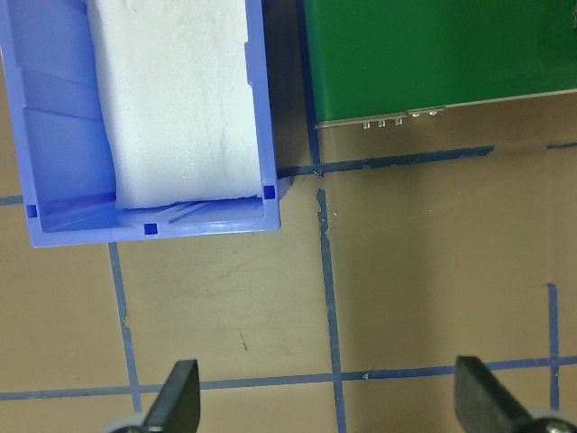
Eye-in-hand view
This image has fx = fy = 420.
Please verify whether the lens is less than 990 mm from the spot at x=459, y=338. yes
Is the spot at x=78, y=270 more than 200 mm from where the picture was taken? yes
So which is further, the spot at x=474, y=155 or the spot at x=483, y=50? the spot at x=474, y=155
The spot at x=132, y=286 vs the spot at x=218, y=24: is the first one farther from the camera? yes
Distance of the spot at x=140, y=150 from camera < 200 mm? no
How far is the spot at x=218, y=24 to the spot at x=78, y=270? 312 mm
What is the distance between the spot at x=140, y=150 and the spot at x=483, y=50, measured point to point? 332 mm
